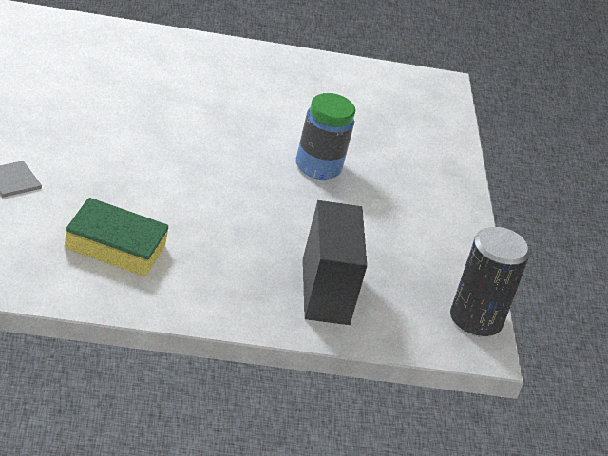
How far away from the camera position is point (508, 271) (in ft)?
5.83

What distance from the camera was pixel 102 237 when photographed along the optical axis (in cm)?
180.2

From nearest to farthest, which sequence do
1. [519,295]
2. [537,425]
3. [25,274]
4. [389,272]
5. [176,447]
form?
[25,274]
[389,272]
[176,447]
[537,425]
[519,295]

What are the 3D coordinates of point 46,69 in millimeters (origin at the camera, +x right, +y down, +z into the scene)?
(-348, -214, 2101)

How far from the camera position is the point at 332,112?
197.2cm

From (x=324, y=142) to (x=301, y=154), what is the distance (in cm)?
4.6

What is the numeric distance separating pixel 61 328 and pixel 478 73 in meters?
2.37

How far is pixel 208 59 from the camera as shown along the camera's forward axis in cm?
219.9

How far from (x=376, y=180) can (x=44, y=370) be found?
3.369ft

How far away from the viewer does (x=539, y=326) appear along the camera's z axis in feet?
10.54

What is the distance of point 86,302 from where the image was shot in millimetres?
1760

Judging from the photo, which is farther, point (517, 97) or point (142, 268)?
point (517, 97)

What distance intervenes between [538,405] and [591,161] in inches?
35.26

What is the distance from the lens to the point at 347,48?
3.91 metres

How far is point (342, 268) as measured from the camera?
1761 mm

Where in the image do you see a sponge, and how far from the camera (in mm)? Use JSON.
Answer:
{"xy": [116, 237], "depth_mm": 1808}

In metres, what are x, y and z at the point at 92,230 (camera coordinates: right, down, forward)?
(-0.246, 0.003, 1.809)

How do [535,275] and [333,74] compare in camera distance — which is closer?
[333,74]

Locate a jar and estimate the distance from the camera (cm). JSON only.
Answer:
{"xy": [326, 136], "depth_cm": 197.9}
